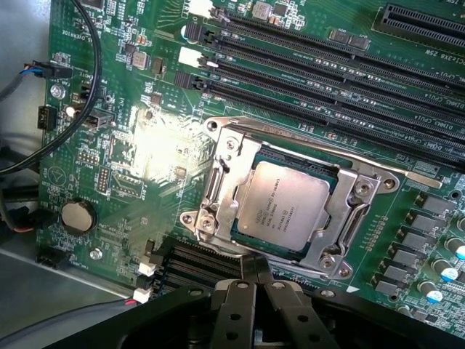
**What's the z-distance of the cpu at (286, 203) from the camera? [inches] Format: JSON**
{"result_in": 5.7}

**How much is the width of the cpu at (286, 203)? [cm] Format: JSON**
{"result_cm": 3.9}

